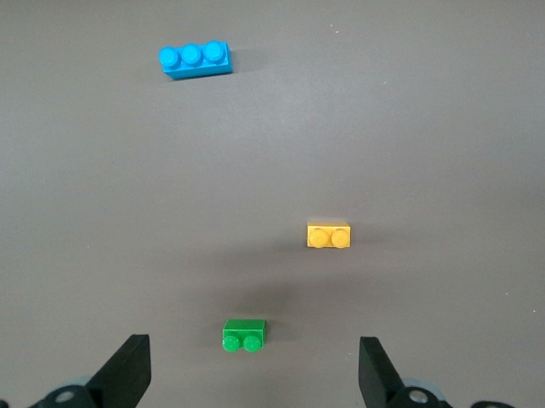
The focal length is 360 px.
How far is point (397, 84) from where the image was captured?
0.522 m

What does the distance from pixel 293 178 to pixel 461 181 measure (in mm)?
256

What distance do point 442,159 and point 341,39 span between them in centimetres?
23.4

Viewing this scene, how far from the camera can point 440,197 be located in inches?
21.24

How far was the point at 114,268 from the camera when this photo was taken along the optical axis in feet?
1.905

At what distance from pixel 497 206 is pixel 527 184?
0.175 ft

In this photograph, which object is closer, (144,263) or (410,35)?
(410,35)

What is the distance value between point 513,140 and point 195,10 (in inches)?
20.07

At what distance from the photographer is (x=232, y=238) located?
56.4 cm

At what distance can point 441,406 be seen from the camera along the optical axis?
0.097 meters

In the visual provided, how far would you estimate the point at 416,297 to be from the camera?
0.561 m

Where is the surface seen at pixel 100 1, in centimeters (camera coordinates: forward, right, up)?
(53.0, -25.4, 29.9)

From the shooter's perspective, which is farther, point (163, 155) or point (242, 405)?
point (242, 405)

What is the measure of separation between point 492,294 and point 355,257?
0.227 meters

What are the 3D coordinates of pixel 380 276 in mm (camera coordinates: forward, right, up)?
(560, 172, -116)

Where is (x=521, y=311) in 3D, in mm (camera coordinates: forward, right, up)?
(554, 400, -173)

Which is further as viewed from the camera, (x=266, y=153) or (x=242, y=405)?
(x=242, y=405)

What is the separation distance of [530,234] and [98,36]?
0.726 m

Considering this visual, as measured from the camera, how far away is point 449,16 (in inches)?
19.93

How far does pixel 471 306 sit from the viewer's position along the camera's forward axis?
0.557 meters

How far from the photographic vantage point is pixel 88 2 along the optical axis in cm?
53.1
